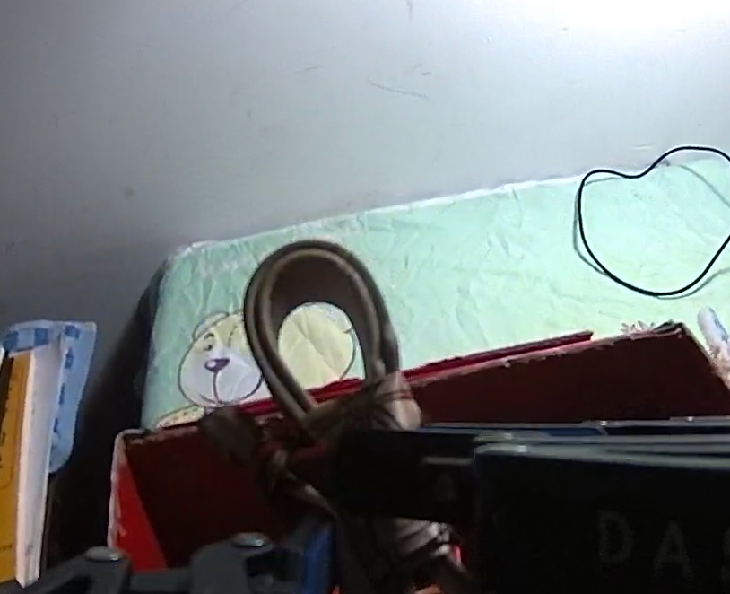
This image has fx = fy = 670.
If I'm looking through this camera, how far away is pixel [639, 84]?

67.8 cm.

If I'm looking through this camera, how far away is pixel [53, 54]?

56.2 cm.

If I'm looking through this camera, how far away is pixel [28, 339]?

62.1 cm.

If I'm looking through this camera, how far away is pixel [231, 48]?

60.0 cm.

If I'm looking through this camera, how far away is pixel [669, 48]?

65.6 cm.

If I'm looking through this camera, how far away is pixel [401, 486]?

11.7 cm.

